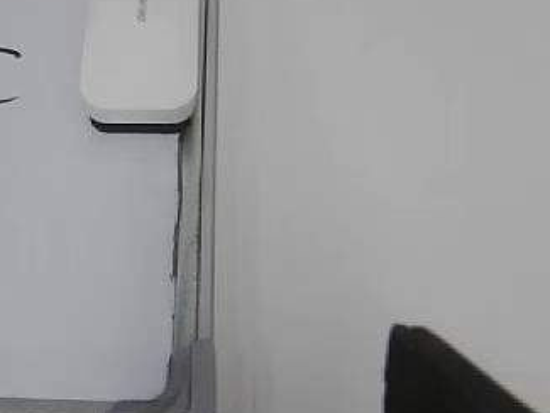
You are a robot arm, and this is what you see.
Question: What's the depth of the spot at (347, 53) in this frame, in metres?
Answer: 0.489 metres

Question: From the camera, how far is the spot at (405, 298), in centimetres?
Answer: 39.2 centimetres

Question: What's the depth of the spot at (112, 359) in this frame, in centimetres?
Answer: 34.8 centimetres

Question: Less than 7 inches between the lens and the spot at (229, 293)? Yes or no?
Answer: No

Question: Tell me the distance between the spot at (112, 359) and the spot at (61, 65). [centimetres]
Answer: 18.6 centimetres

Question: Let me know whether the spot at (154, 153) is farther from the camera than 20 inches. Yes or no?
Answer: No

